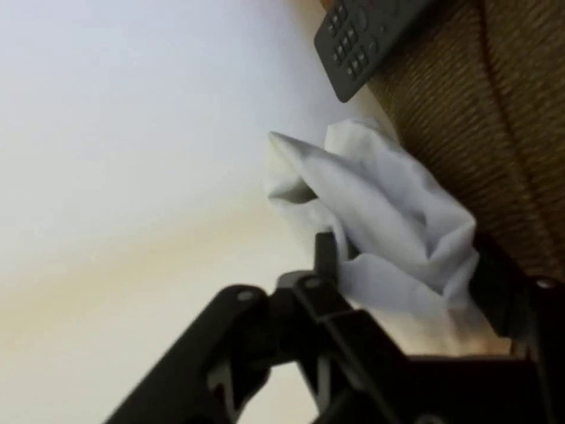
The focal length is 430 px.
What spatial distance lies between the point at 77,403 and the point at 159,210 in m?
0.145

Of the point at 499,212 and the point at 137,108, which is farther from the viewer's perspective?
the point at 137,108

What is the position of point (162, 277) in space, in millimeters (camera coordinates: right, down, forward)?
(-90, 49, 336)

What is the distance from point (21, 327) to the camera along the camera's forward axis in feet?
1.028

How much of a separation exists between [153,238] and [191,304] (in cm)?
5.8

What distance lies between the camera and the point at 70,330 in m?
0.317

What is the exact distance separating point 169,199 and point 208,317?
256mm

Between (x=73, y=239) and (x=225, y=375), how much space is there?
275 millimetres

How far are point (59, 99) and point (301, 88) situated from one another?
198 millimetres

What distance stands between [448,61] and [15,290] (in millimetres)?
315

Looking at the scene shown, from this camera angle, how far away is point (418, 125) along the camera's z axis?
21.2cm

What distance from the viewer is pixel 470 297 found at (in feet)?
0.482

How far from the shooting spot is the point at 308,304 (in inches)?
4.45

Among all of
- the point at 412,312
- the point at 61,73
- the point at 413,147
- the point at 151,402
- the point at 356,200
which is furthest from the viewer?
the point at 61,73

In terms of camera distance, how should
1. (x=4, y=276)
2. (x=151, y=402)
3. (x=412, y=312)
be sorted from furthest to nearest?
1. (x=4, y=276)
2. (x=412, y=312)
3. (x=151, y=402)

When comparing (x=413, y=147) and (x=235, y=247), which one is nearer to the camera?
(x=413, y=147)

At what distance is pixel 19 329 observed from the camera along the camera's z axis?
313 millimetres

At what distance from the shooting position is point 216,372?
92 millimetres

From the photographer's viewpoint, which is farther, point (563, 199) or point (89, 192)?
point (89, 192)

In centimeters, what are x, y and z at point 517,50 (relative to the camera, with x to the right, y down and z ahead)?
(8.4, -5.8, 14.9)

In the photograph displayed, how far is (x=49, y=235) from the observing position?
0.332 m

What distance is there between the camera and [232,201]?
0.360 metres

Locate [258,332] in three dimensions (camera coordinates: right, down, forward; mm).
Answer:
(-6, 31, 112)
